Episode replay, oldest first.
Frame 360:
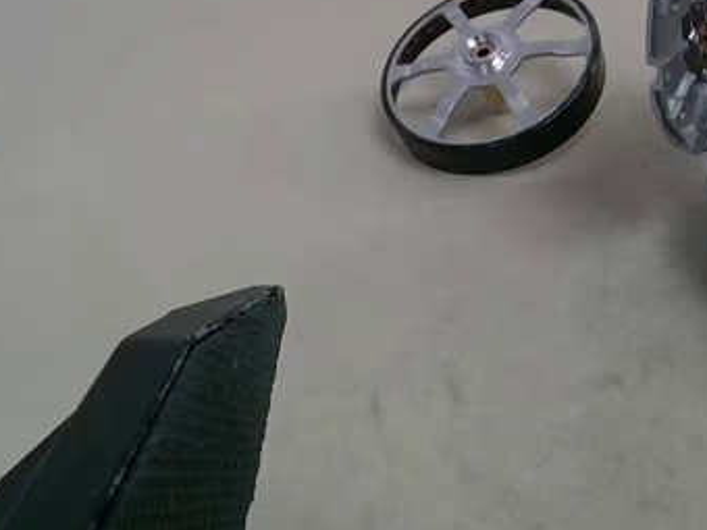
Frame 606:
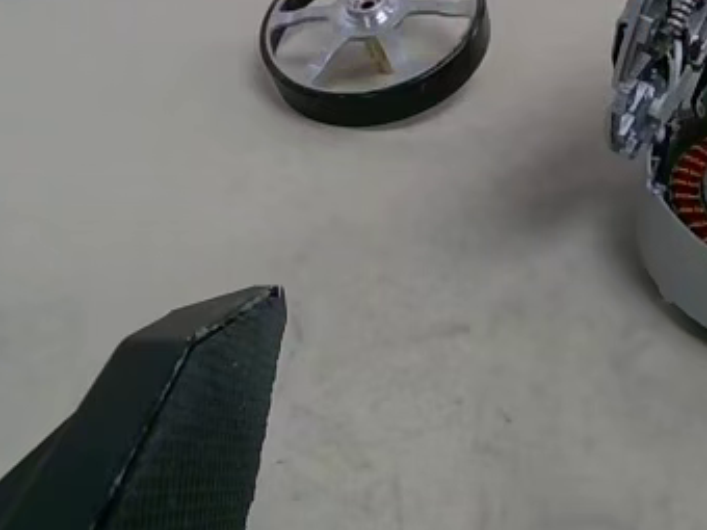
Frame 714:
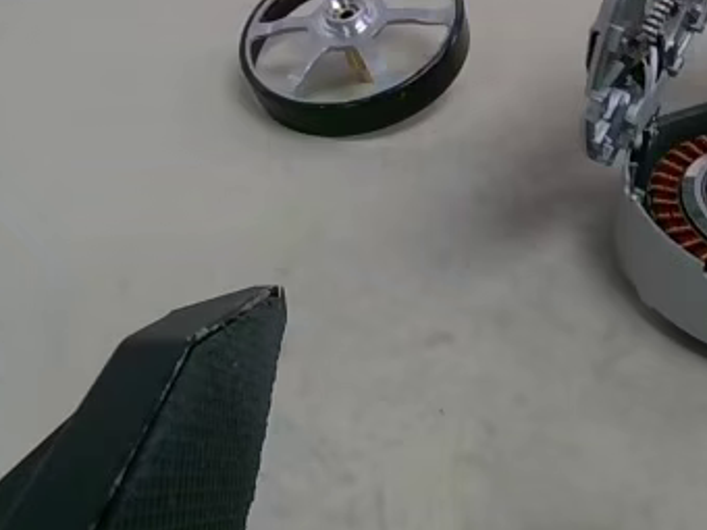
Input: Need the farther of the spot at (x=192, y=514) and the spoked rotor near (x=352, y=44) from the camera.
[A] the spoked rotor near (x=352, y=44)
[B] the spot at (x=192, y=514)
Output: A
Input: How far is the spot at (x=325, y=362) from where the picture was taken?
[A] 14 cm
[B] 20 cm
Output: B
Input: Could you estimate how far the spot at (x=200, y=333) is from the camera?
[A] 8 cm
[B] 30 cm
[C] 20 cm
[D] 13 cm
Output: A
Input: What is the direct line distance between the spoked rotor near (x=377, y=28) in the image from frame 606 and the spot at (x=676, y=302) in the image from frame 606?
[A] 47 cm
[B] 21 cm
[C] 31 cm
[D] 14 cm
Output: D
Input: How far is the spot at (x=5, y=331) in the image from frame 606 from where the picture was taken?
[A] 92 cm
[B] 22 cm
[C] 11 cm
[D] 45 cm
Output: B
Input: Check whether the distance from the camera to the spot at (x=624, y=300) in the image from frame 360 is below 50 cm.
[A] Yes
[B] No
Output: A
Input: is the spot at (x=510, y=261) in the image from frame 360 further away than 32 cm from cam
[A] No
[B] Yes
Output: A
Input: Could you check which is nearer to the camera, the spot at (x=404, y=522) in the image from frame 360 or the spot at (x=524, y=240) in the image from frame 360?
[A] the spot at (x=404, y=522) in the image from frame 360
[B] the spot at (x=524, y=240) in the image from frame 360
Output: A
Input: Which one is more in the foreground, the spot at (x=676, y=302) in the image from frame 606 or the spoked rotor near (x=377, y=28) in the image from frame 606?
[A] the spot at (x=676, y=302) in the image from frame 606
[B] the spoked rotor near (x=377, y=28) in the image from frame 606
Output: A
